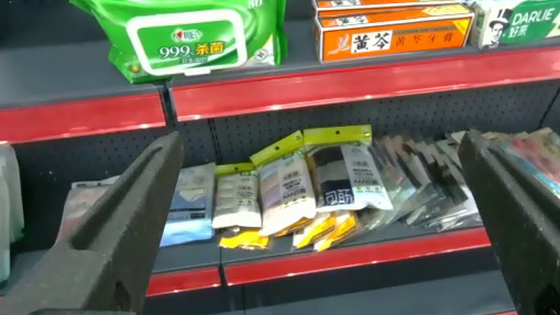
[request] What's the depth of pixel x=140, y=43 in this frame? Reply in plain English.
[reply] Looks like 0.379 metres.
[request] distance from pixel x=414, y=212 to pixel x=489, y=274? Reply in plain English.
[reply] 0.491 metres
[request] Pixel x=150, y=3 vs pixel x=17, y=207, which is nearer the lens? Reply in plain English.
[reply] Pixel x=150, y=3, it seems.
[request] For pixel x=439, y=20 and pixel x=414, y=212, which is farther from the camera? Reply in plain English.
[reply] I'd go with pixel x=414, y=212.
